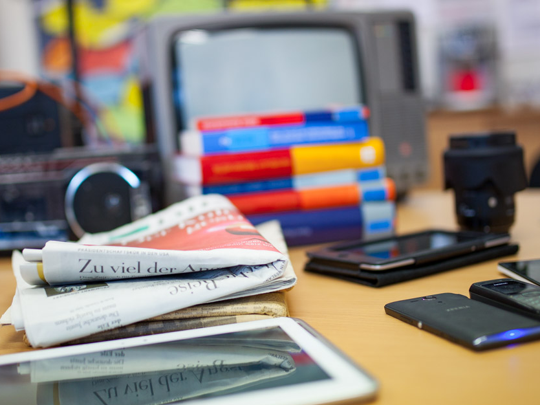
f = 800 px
Q1. The television housing seen at <287, 76>: less than 50 centimetres from camera?
A1. No.

Q2. The stack of book seen at <295, 172>: less than 200 centimetres from camera?
A2. Yes.

Q3. The tablet seen at <406, 249>: less than 200 centimetres from camera?
A3. Yes.

Q4. The camera lens seen at <485, 180>: less than 100 centimetres from camera?
A4. Yes.

Q5. The folded newspaper seen at <145, 270>: less than 130 centimetres from camera?
A5. Yes.

